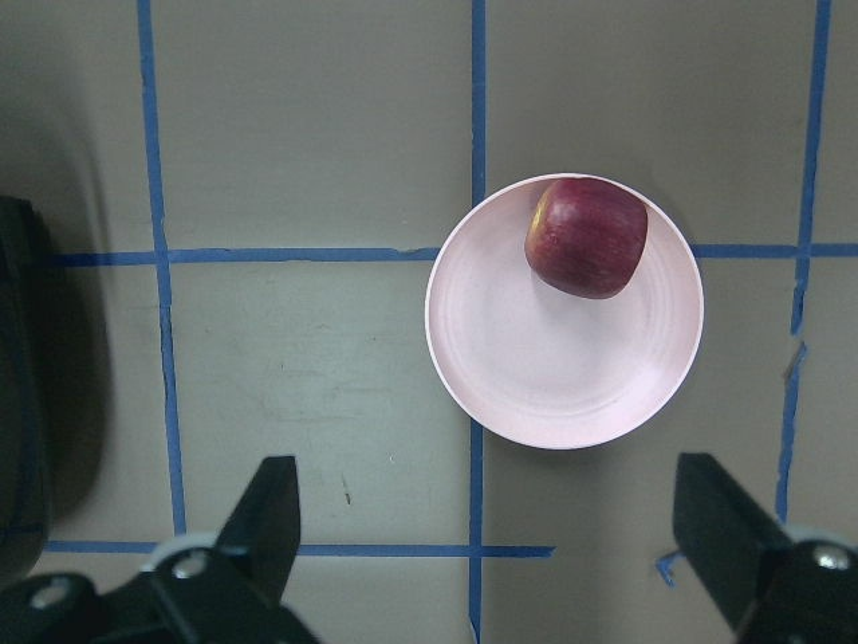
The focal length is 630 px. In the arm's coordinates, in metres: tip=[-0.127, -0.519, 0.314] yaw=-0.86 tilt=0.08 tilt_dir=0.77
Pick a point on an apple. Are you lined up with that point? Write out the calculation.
Apple: pixel (585, 240)
Where the gripper would land: (467, 317)
Offset right in the picture ~ 0.072 m
Offset up in the picture ~ 0.056 m
Picture right, in the arm's axes = (cos(yaw), sin(yaw)) = (cos(-0.86), sin(-0.86)) = (0.652, -0.758)
Picture up, in the arm's axes = (-sin(yaw), cos(yaw)) = (0.758, 0.652)
Move = offset right * picture right + offset up * picture up = 0.072 * (0.652, -0.758) + 0.056 * (0.758, 0.652) = (0.089, -0.018) m
Target = tip + move = (-0.127, -0.519) + (0.089, -0.018) = (-0.038, -0.537) m
Length of the move = sqrt(0.089**2 + (-0.018)**2) = 0.091 m
Lined up (within 0.02 m)? 0.091 >= 0.02, so no
